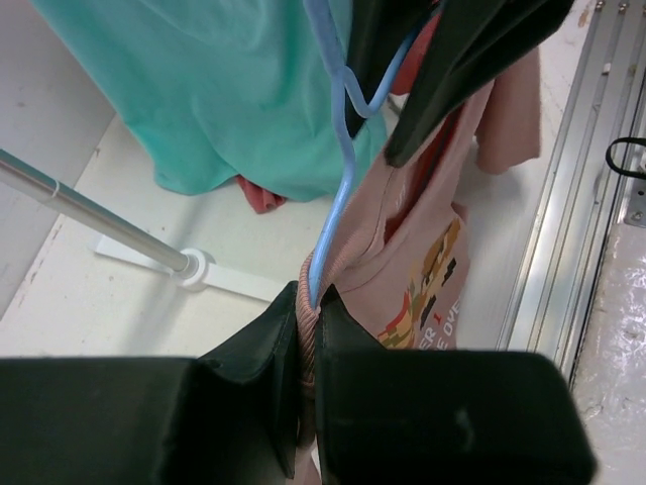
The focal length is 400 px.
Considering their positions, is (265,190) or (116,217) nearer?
(116,217)

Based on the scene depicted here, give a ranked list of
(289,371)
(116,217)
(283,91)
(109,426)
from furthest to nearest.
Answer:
(283,91) → (116,217) → (289,371) → (109,426)

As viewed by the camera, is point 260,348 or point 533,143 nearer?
point 260,348

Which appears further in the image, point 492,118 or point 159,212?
point 159,212

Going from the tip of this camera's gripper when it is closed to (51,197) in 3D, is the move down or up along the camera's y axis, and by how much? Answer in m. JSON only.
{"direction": "up", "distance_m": 0.058}

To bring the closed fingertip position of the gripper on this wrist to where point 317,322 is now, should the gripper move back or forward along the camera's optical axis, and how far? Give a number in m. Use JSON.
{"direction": "back", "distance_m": 0.044}

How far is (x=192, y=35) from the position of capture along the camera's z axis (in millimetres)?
414

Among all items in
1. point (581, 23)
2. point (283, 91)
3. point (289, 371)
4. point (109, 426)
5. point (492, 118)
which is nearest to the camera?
point (109, 426)

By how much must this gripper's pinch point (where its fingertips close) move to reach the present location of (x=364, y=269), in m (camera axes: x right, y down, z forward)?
(0.022, -0.007, 0.015)

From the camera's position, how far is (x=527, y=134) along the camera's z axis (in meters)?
0.382

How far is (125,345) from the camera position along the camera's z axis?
1.822 feet

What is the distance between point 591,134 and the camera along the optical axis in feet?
1.611

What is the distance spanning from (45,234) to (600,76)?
85.7 cm

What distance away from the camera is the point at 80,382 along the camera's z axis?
1.32 inches

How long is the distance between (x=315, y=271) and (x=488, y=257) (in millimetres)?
414

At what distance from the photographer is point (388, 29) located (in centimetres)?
12.6

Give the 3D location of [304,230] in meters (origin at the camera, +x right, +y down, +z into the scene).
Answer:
(-0.029, -0.023, 0.543)

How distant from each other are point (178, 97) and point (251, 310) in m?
0.316

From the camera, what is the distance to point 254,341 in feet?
0.295

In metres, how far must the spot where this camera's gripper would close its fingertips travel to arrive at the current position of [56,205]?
0.297

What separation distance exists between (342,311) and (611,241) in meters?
0.463

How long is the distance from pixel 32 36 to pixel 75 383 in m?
0.716

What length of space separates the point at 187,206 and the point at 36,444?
1.981 ft

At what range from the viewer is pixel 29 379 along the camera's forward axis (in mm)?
34

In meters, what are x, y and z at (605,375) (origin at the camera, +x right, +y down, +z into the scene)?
(0.293, 0.134, 0.409)

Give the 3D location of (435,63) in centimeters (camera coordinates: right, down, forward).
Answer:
(3.2, -5.4, 11.6)

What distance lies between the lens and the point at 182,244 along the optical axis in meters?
0.583
